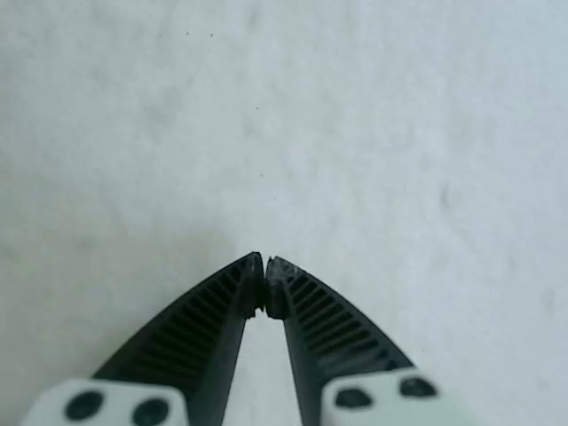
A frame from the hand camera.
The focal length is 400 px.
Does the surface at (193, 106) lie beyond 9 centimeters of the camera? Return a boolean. true
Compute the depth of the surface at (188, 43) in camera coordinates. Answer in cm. 18.0
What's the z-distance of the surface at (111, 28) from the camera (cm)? 17.1
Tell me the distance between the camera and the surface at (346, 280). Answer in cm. 18.2
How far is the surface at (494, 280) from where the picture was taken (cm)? 20.5
